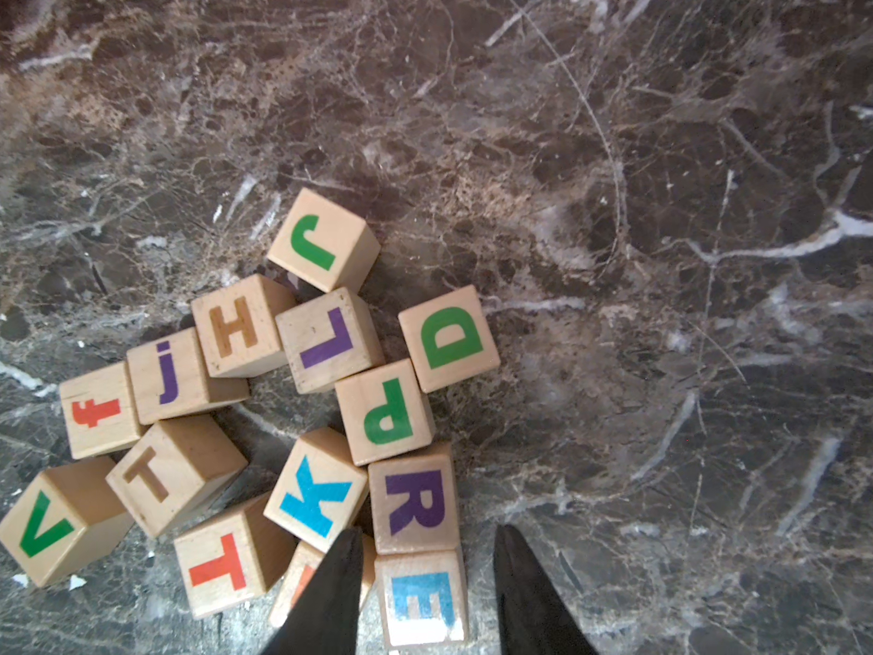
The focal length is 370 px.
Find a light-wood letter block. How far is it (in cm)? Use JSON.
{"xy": [65, 524], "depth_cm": 14.0}
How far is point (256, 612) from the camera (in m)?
0.160
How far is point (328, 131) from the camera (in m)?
0.177
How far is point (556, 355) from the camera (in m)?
0.158
